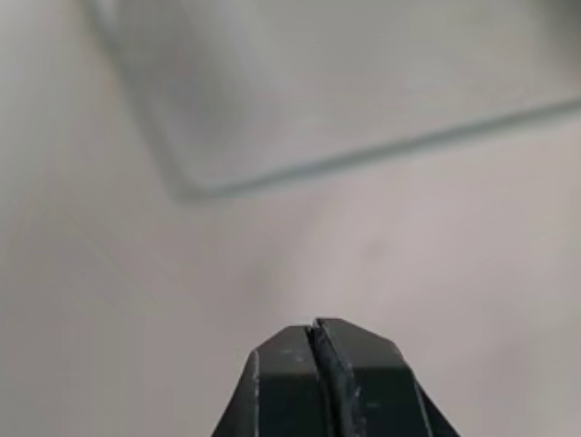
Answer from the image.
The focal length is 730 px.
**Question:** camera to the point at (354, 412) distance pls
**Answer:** 2.7 in

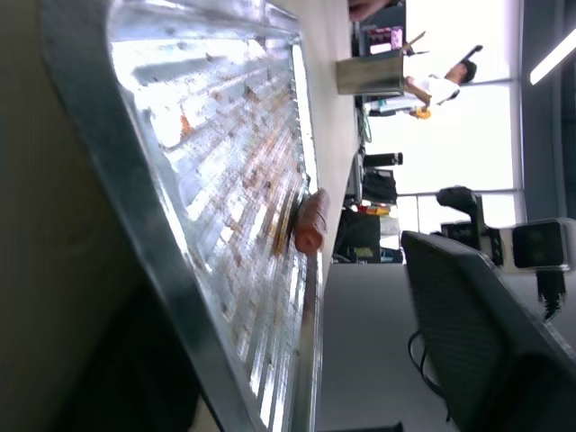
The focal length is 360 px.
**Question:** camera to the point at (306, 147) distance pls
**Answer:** 10.5 in

